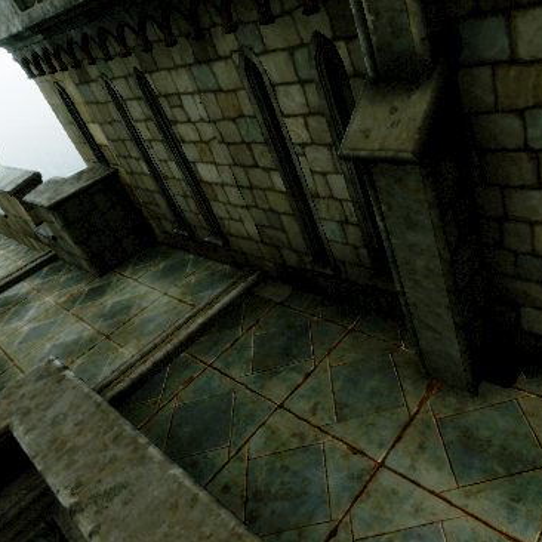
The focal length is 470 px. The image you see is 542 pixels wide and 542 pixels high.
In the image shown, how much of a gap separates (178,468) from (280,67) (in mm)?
3473

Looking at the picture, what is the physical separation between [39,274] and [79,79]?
428cm

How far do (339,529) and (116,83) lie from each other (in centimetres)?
601

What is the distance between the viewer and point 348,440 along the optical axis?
4.30 m

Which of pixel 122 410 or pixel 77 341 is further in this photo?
pixel 77 341

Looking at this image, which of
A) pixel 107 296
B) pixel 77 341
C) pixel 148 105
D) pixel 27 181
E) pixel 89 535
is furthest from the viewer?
pixel 27 181

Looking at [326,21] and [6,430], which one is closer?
[326,21]

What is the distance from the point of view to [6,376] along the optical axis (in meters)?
7.36

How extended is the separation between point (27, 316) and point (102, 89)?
4051mm

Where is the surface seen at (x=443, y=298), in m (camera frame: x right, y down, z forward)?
(1.38, 0.22, 3.62)

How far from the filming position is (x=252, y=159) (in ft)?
17.8

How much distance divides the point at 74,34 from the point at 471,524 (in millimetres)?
7172

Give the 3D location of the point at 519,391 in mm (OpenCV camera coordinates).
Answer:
(2201, 1071, 3947)

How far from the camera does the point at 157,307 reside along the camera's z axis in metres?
7.40

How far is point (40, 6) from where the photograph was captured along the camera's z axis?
637 centimetres

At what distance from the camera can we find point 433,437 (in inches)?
156

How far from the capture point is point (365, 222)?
4.69 metres

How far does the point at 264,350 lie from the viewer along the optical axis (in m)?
5.78

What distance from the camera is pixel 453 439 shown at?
387 cm

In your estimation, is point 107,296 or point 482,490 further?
point 107,296

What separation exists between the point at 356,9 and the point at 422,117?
84 cm

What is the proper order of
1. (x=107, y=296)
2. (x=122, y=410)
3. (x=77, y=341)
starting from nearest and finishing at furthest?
(x=122, y=410) → (x=77, y=341) → (x=107, y=296)

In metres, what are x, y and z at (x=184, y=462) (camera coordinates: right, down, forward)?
(-0.79, 1.84, 4.89)
